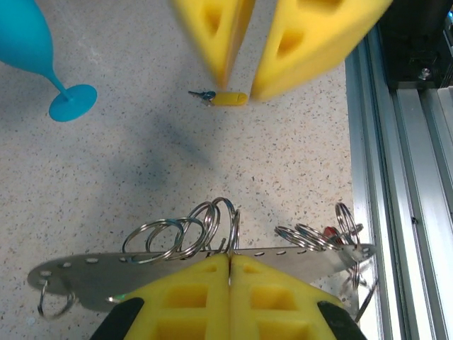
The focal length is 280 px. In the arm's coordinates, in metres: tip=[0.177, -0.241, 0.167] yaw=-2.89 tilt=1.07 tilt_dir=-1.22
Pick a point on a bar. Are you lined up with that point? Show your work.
Bar: at (92, 272)
Where the gripper would land, going straight down: (263, 318)
Gap right in the image ≈ -0.050 m
Gap up in the image ≈ 0.001 m
Image right, in the arm's axes = (cos(yaw), sin(yaw)) = (cos(-2.89), sin(-2.89)) = (-0.969, -0.249)
Image up, in the arm's axes = (-sin(yaw), cos(yaw)) = (0.249, -0.969)
Move = gap right * image right + gap up * image up = -0.050 * (-0.969, -0.249) + 0.001 * (0.249, -0.969) = (0.049, 0.011) m
Goal = tip + move = (0.177, -0.241) + (0.049, 0.011) = (0.226, -0.230) m
Distance to move = sqrt(0.049^2 + 0.011^2) = 0.050 m
Lined up (within 0.02 m)? 0.050 >= 0.02, so no
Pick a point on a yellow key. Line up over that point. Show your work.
Yellow key: at (230, 98)
Where the gripper would land, going straight down: (263, 318)
Gap right in the image ≈ -0.026 m
Gap up in the image ≈ 0.247 m
Image right, in the arm's axes = (cos(yaw), sin(yaw)) = (cos(-2.89), sin(-2.89)) = (-0.969, -0.249)
Image up, in the arm's axes = (-sin(yaw), cos(yaw)) = (0.249, -0.969)
Move = gap right * image right + gap up * image up = -0.026 * (-0.969, -0.249) + 0.247 * (0.249, -0.969) = (0.087, -0.233) m
Goal = tip + move = (0.177, -0.241) + (0.087, -0.233) = (0.264, -0.474) m
Distance to move = sqrt(0.087^2 + (-0.233)^2) = 0.249 m
Lined up already (within 0.02 m)? 0.249 >= 0.02, so no
